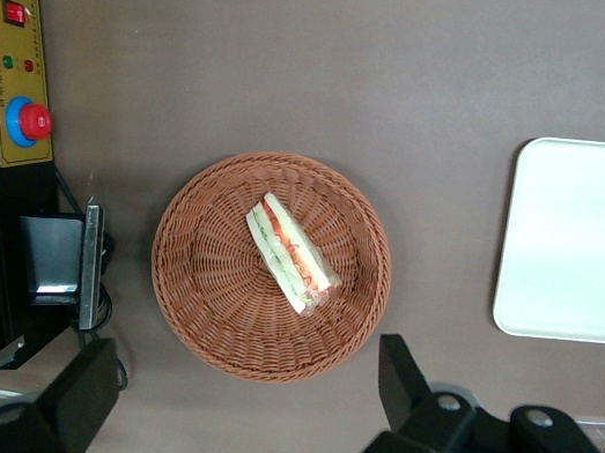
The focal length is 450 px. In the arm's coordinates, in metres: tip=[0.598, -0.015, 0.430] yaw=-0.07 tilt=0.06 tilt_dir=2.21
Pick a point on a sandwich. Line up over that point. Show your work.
Sandwich: at (292, 253)
Spot straight below the gripper: (309, 195)
Offset right in the picture ~ -0.018 m
Offset up in the picture ~ -0.055 m
Picture right, in the arm's axes = (cos(yaw), sin(yaw)) = (cos(-0.07), sin(-0.07)) = (0.998, -0.070)
Picture up, in the arm's axes = (-sin(yaw), cos(yaw)) = (0.070, 0.998)
Move = offset right * picture right + offset up * picture up = -0.018 * (0.998, -0.070) + (-0.055) * (0.070, 0.998) = (-0.022, -0.054) m
Goal = tip + move = (0.598, -0.015) + (-0.022, -0.054) = (0.576, -0.069) m
Distance to move = sqrt((-0.022)**2 + (-0.054)**2) = 0.058 m
Already lined up (within 0.02 m)? 0.058 >= 0.02, so no
